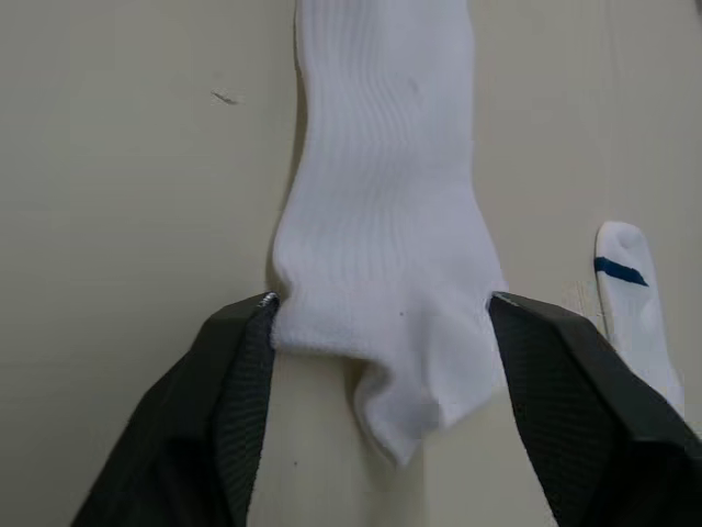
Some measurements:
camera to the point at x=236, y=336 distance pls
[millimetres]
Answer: 72 mm
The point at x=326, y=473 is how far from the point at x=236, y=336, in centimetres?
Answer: 5.6 cm
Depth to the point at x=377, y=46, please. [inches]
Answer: 5.2 in
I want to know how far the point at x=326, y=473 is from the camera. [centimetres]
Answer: 10.8 cm
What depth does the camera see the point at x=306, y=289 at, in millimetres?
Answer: 103 mm
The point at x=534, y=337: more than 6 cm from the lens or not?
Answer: yes
